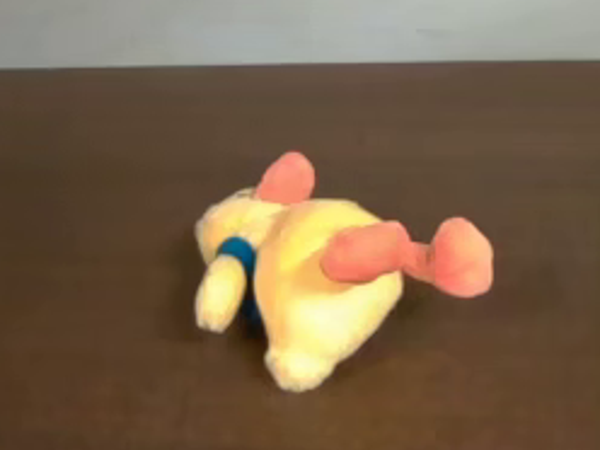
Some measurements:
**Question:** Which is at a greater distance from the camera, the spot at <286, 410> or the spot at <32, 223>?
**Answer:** The spot at <32, 223>

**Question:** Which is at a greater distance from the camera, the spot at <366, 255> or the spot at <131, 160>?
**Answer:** The spot at <131, 160>

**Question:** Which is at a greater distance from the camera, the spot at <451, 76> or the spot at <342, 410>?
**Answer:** The spot at <451, 76>

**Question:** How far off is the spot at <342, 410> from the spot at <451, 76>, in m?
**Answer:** 0.334m

